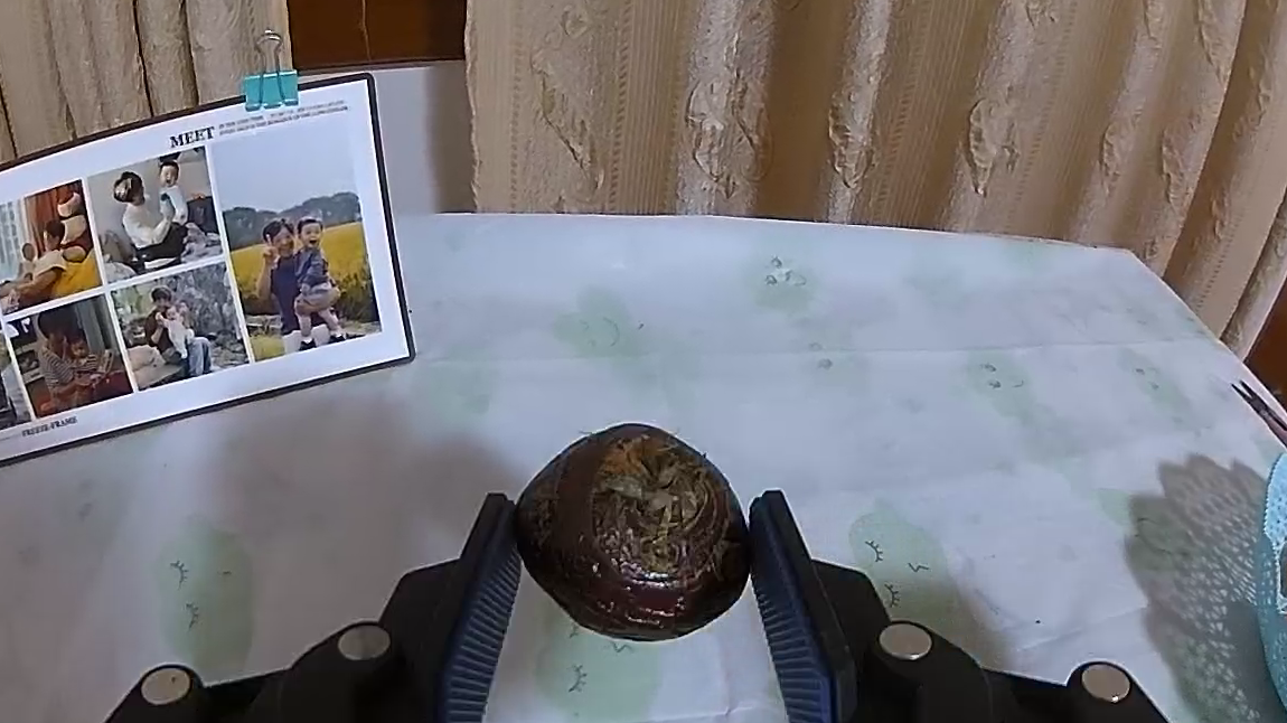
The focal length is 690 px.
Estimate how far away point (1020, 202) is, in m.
0.754
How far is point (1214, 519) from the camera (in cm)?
26.1
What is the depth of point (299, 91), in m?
0.269
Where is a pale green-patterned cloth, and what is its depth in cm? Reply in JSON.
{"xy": [998, 426], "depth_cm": 31.8}
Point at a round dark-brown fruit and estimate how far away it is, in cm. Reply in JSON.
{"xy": [631, 527], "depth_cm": 10.5}
